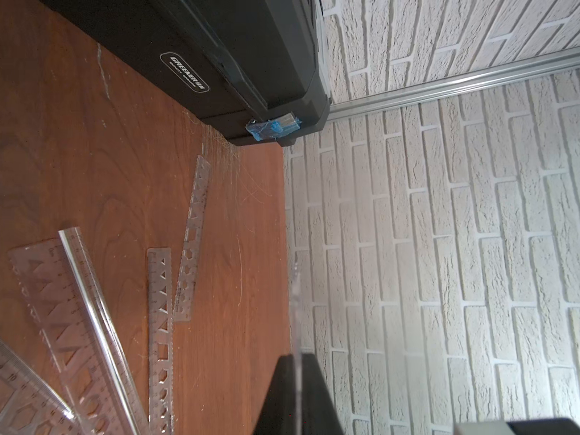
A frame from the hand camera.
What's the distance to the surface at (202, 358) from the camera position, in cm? 32.6cm
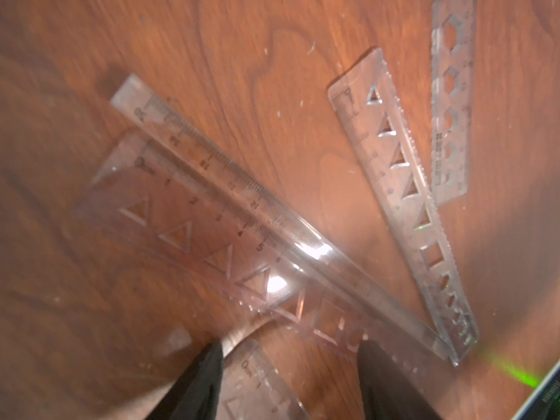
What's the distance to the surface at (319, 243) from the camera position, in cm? 10.3cm
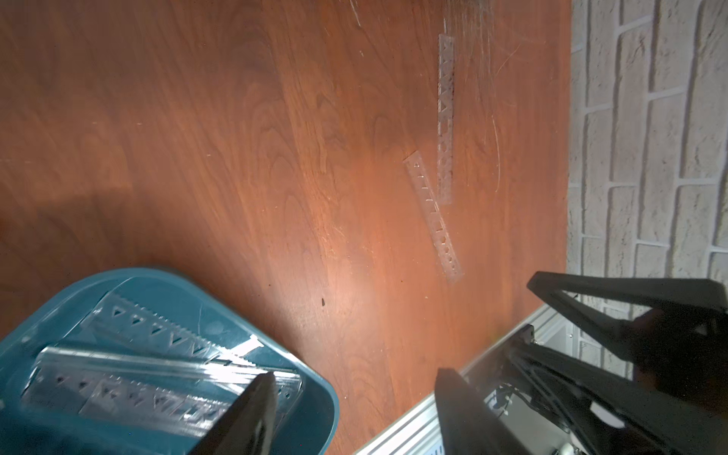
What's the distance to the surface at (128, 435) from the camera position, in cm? 22.2cm
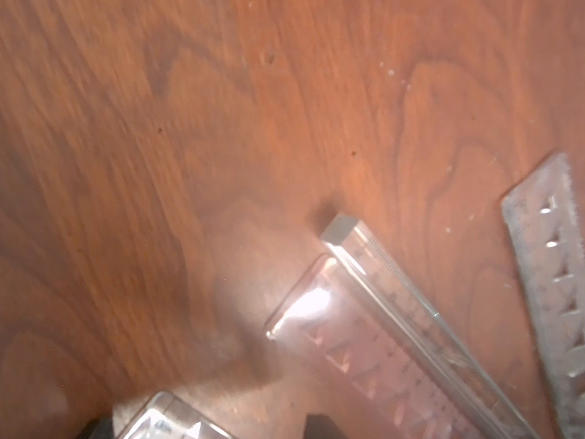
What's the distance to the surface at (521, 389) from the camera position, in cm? 16.7cm
